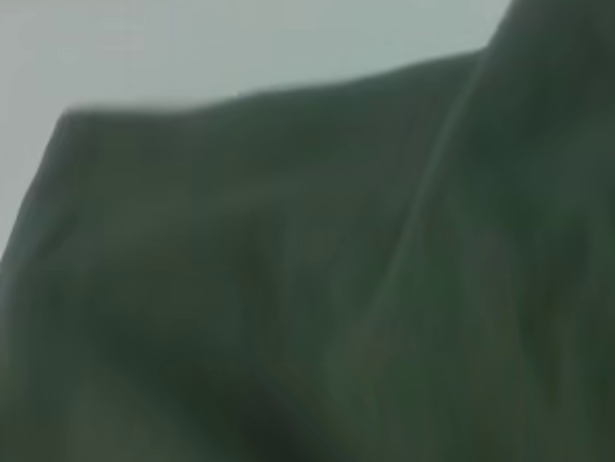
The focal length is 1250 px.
Range to the folded shirt located at column 370, row 456? Report lengths in m. Digits only. Answer: 0.296
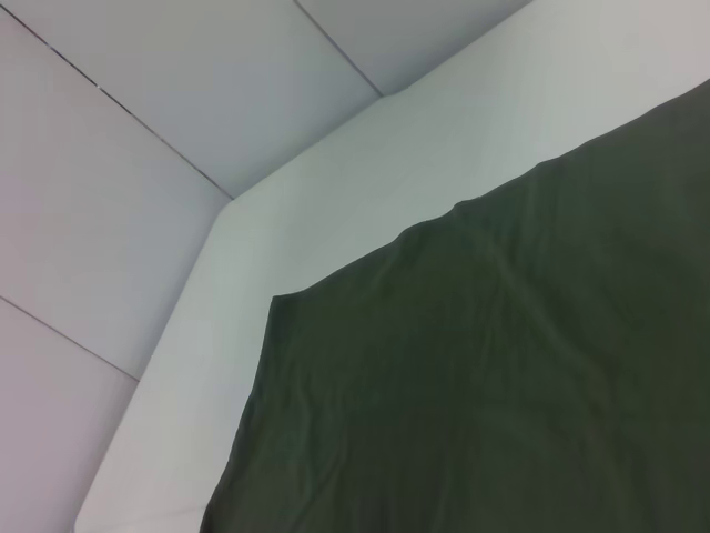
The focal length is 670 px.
Range to the spot at pixel column 203, row 164? Report lengths in m. Digits only. Answer: 1.153
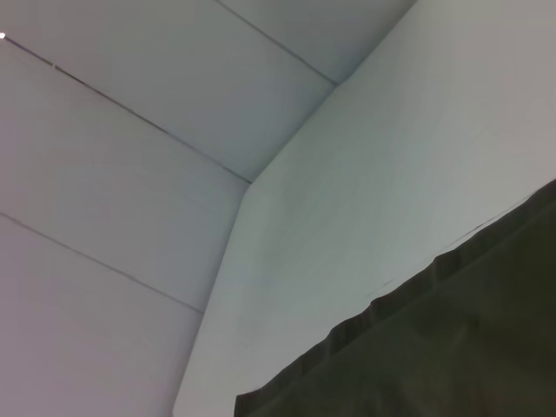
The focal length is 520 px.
Range to the shirt located at column 434, row 356? Report lengths in m. Digits only. Answer: 0.403
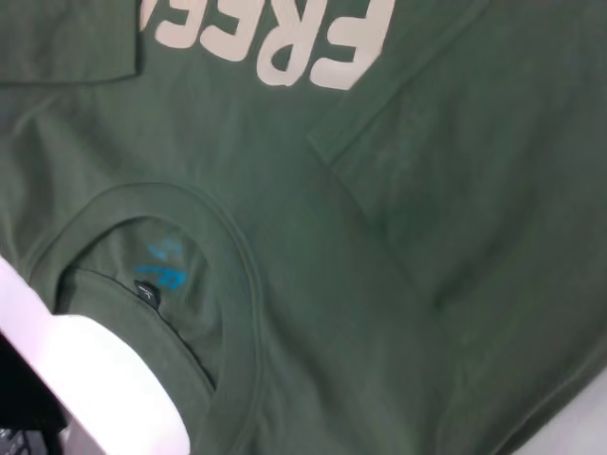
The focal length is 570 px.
Range to the ribbed collar located at column 236, row 284? Report lengths in m. Digits only. Answer: 0.283
